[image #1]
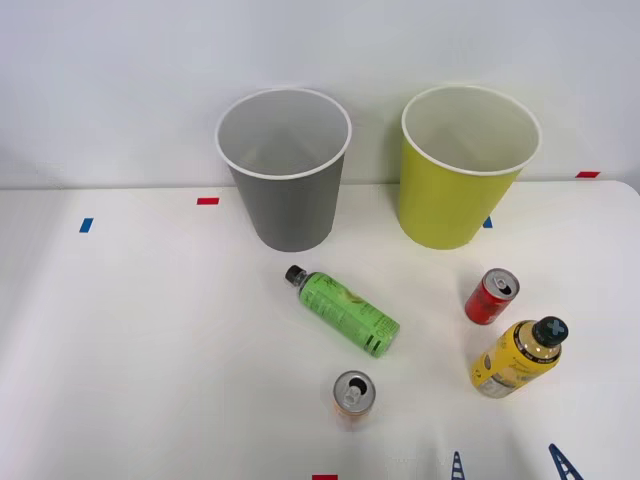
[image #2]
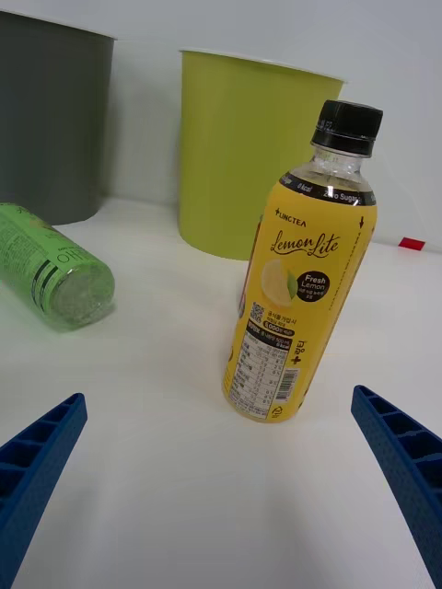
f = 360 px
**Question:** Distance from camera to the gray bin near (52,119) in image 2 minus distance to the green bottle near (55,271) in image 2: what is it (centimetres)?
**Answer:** 13.3 centimetres

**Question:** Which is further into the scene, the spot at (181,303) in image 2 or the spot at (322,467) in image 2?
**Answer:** the spot at (181,303) in image 2

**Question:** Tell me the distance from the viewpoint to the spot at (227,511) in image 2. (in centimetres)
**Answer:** 20.4 centimetres

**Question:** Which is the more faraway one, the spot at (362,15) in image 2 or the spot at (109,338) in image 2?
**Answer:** the spot at (362,15) in image 2

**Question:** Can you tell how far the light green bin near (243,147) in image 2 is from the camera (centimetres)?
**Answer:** 40.5 centimetres

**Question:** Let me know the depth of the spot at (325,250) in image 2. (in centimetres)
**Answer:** 18.7 centimetres

